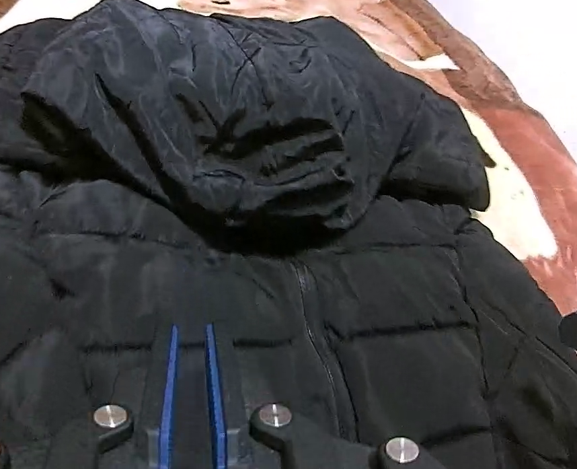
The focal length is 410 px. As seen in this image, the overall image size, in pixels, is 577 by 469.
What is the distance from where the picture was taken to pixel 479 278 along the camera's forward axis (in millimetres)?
321

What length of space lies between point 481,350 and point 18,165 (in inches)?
13.95

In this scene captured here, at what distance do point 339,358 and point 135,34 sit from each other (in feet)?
0.895

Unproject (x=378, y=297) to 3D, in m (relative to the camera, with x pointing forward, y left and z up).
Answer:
(0.269, -0.061, -0.041)

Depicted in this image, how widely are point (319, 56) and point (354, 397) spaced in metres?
0.252

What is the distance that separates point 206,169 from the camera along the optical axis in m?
0.260

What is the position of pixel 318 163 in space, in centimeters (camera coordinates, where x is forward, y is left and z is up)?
(27.3, -2.1, 4.7)

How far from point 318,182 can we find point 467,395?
0.574 ft

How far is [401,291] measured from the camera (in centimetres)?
28.1

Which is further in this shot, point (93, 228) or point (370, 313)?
point (370, 313)

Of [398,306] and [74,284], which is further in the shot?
[398,306]

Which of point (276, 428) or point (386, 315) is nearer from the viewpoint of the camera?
point (276, 428)

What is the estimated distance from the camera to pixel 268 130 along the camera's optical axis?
27.0 centimetres

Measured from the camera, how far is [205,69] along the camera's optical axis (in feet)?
0.895

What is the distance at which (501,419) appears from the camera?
0.241m

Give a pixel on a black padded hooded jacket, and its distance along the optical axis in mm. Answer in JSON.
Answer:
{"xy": [208, 249], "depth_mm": 253}

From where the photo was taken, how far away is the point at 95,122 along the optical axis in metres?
0.241

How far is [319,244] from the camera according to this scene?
28.8cm
